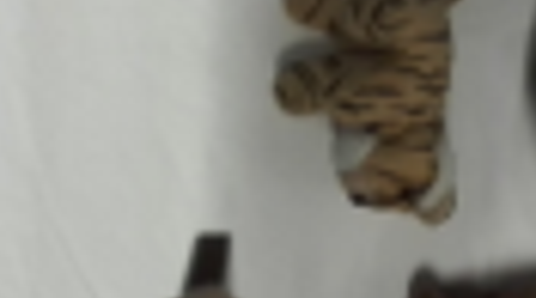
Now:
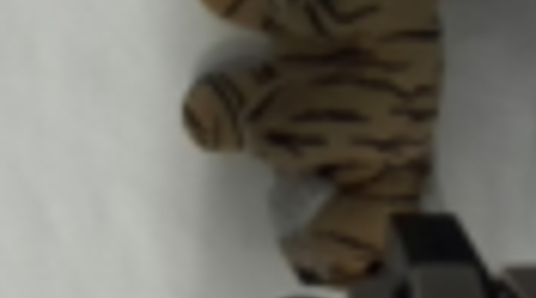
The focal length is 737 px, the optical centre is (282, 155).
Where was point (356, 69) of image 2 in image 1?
[393, 61]
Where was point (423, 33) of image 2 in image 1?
[438, 36]
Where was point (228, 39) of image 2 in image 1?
[303, 38]
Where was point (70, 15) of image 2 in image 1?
[195, 20]
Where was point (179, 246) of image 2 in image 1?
[265, 181]
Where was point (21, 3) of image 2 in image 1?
[162, 11]
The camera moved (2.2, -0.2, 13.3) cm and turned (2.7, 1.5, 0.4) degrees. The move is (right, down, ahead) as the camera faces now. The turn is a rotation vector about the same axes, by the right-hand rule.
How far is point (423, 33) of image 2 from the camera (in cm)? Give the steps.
In image 1: (438, 36)
Lens distortion: small
Without the rotation = (438, 36) rotated by (-2.7, -1.5, -0.4) degrees = (416, 71)
Shift in y = 71 - 33 = 38 px
Pixels from centre = 71 - 155 = -84 px
Depth = (focal length × move down - pixels from centre × move ahead) / shift = (737 × (-0.2) - (-84) × 13.3) / 38 = (-147.4 - (-1117.2)) / 38 = 969.8 / 38 = 25.5 cm
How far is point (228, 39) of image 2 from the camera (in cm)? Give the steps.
In image 1: (303, 38)
Lens distortion: small
Without the rotation = (303, 38) rotated by (-2.7, -1.5, -0.4) degrees = (283, 73)
Shift in x = 283 - 228 = 55 px
Pixels from centre = 283 - 282 = 1 px
Depth = (focal length × move right - pixels from centre × move ahead) / shift = (737 × 2.2 - 1 × 13.3) / 55 = (1621.4 - 13.3) / 55 = 1608.1 / 55 = 29.2 cm
